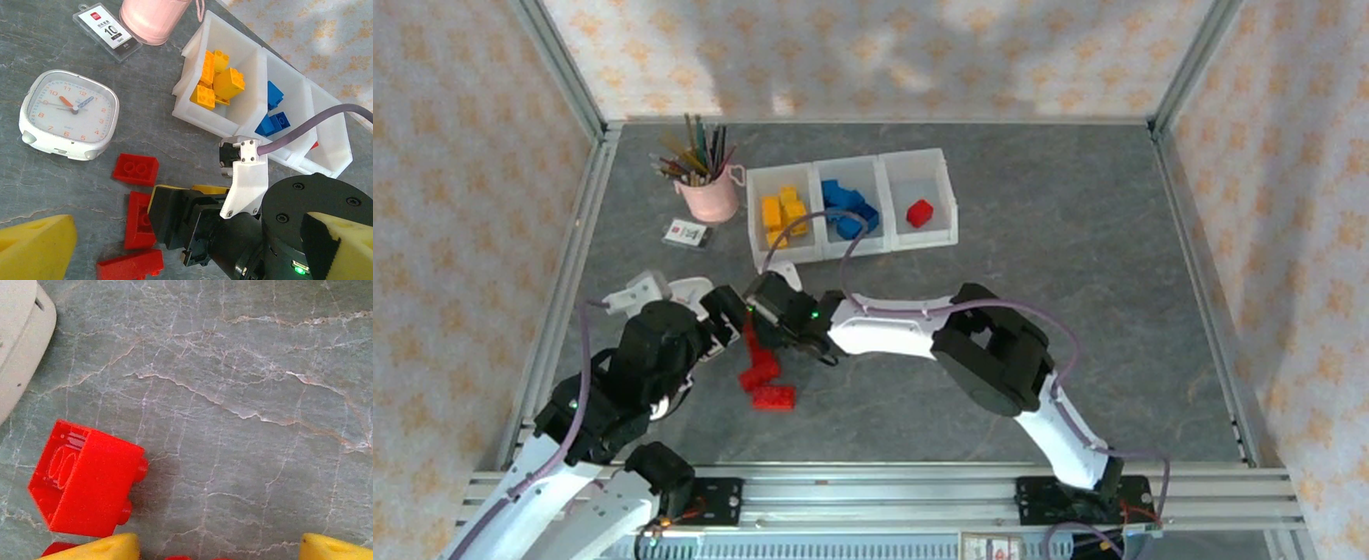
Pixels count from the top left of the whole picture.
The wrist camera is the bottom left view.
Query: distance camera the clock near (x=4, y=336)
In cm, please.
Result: 11.0 centimeters
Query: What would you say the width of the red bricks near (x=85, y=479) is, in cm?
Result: 3.1 centimeters
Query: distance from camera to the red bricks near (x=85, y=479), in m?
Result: 0.084 meters
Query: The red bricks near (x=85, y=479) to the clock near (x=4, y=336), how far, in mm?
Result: 72 millimeters
